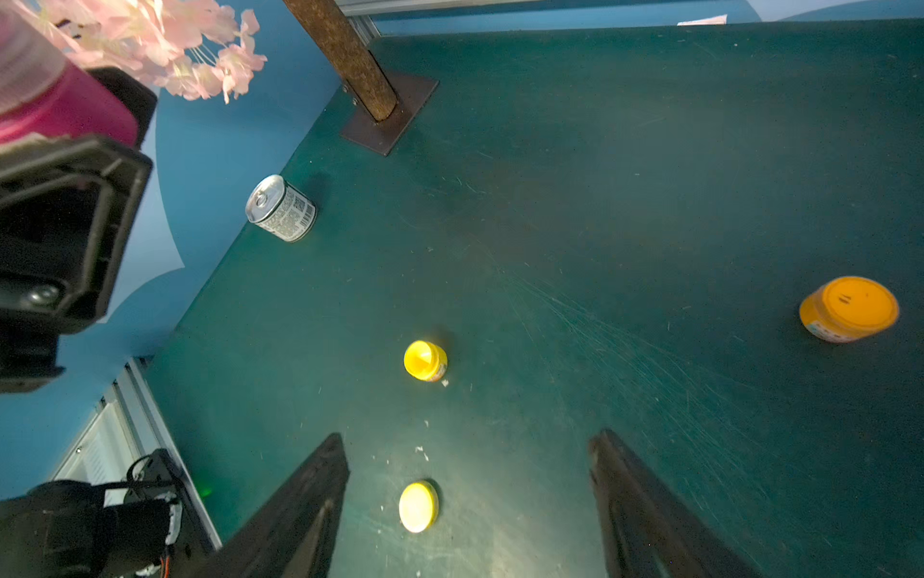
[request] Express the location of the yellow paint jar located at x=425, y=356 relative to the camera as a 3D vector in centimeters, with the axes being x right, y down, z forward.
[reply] (-3.6, 7.6, 30.9)
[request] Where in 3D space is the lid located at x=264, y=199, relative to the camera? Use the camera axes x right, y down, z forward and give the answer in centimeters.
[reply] (-29.1, -9.7, 47.6)
